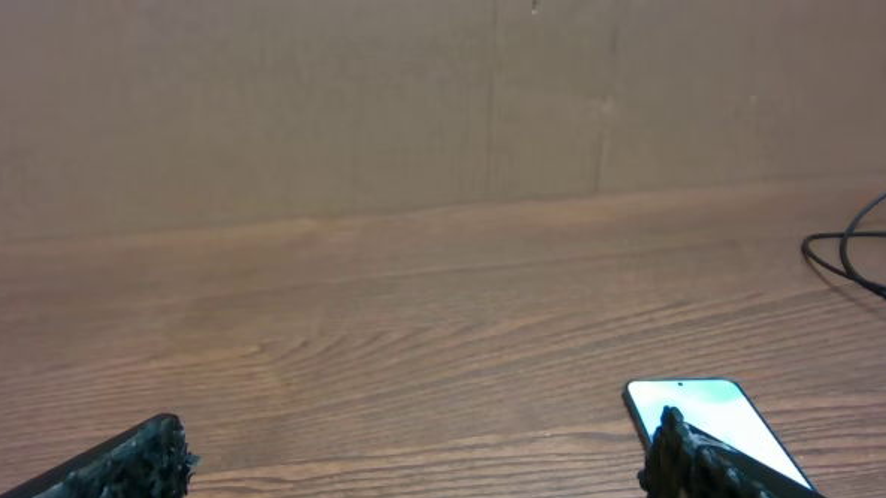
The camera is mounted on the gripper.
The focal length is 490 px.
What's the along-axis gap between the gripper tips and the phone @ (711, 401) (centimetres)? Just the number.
17.1
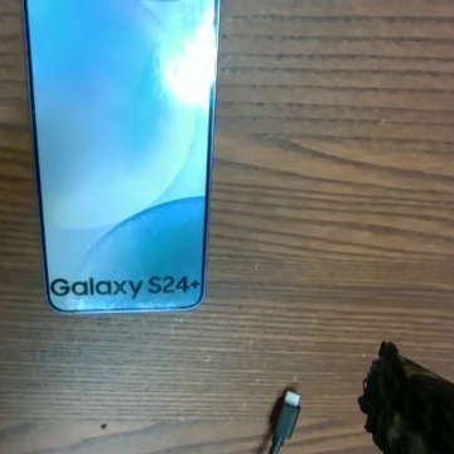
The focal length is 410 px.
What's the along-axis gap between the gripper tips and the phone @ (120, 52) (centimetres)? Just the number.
10.7
